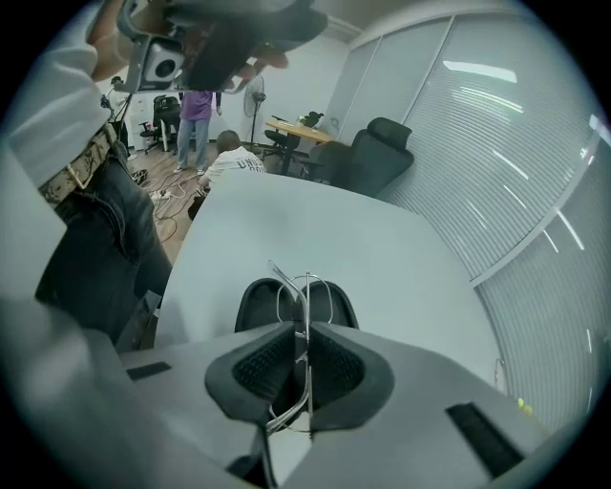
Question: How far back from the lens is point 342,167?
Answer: 109.4 cm

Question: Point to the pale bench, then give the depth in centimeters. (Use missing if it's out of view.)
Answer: 315,230, 30.8 cm

